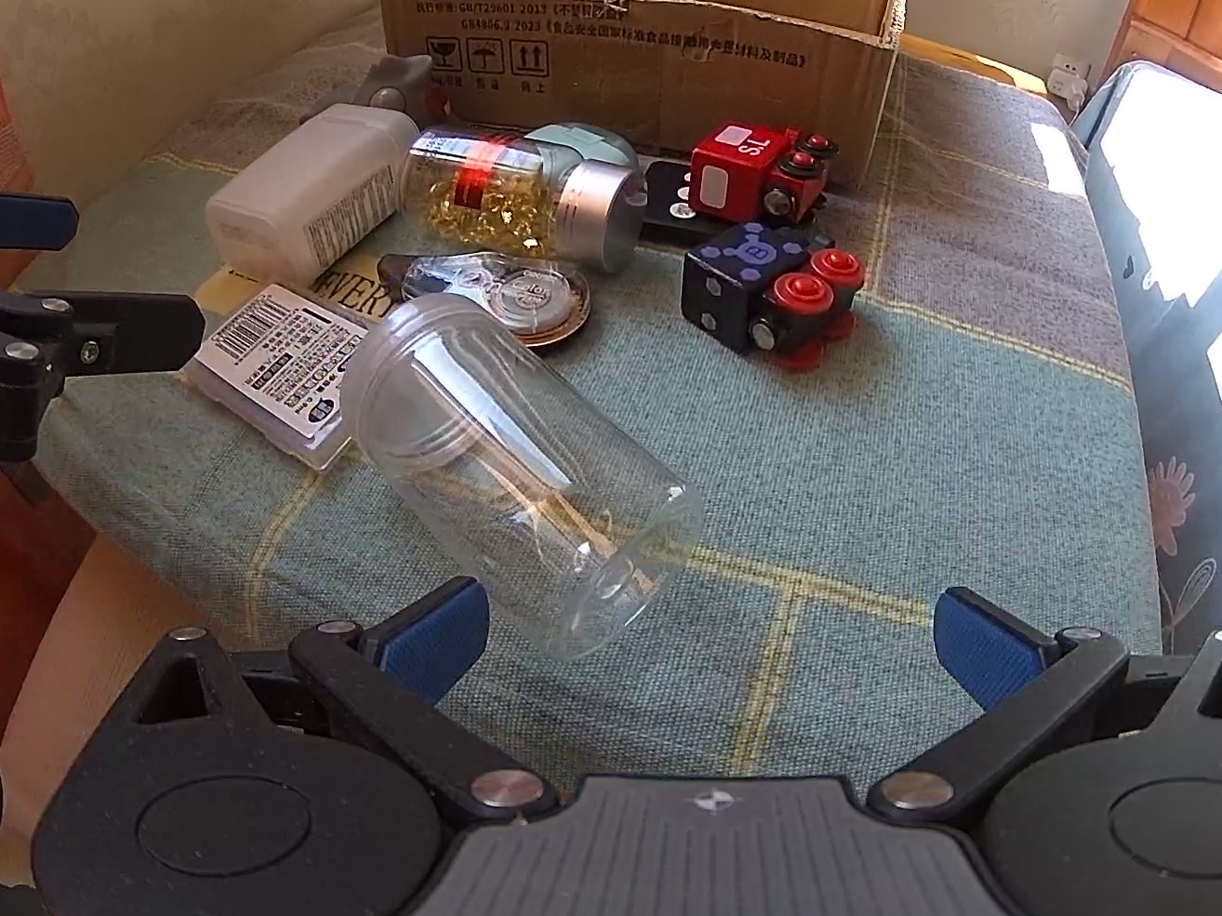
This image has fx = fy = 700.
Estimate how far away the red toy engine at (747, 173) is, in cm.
27.3
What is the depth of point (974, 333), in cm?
26.0
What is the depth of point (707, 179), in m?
0.26
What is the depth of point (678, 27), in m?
0.26
